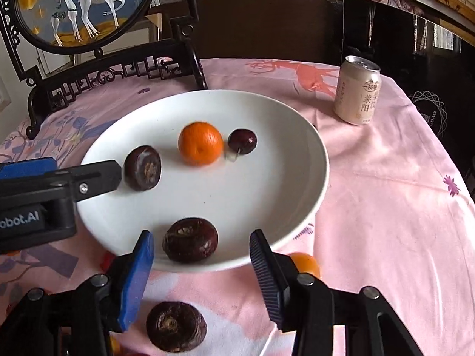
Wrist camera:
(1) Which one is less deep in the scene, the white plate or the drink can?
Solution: The white plate is in front.
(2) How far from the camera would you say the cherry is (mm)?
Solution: Somewhere near 240 mm.
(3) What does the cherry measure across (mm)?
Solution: Probably around 32 mm.
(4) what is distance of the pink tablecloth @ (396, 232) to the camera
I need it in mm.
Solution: Estimated at 158 mm.
